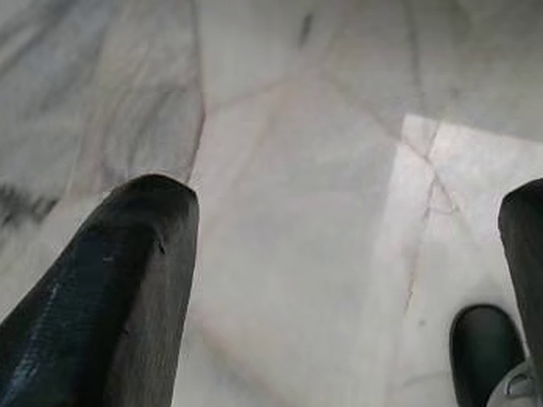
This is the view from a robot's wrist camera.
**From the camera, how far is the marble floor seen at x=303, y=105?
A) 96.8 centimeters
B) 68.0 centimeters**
B) 68.0 centimeters

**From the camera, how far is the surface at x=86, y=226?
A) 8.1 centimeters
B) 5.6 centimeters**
A) 8.1 centimeters

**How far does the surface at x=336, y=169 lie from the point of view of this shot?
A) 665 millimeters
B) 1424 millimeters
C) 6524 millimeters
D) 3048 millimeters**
A) 665 millimeters

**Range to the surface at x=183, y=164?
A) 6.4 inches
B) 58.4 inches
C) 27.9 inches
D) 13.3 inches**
C) 27.9 inches

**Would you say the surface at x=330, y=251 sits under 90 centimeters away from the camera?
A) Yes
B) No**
A) Yes

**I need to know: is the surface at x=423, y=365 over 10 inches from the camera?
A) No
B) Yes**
B) Yes

